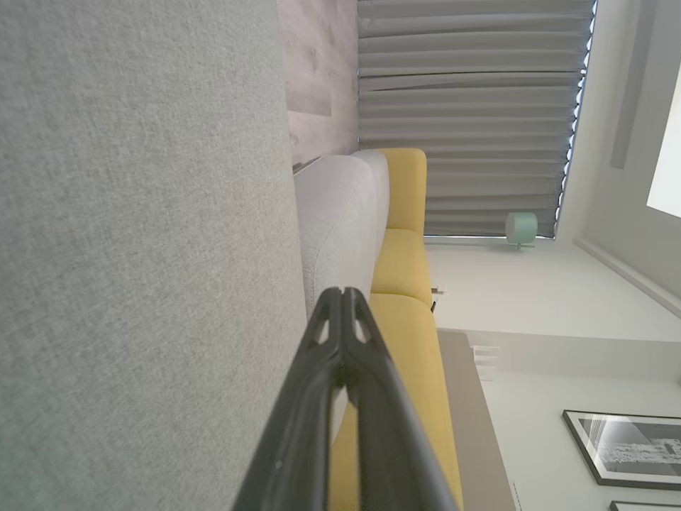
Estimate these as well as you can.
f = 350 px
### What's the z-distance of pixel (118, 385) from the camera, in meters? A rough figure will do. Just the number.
0.13

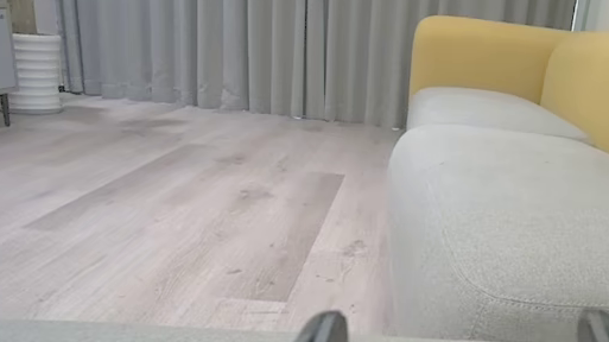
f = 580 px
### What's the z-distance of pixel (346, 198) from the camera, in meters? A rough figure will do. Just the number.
2.06

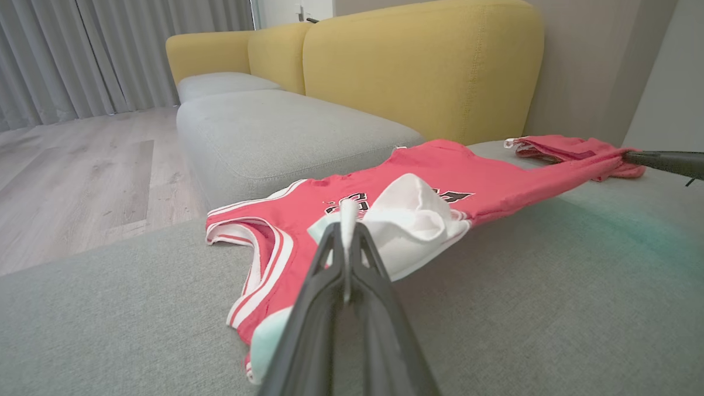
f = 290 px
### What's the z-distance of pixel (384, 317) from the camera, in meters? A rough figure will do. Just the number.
0.07

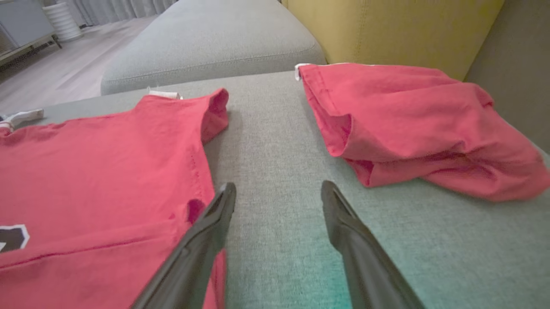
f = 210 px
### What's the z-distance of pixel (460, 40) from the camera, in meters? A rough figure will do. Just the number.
0.41

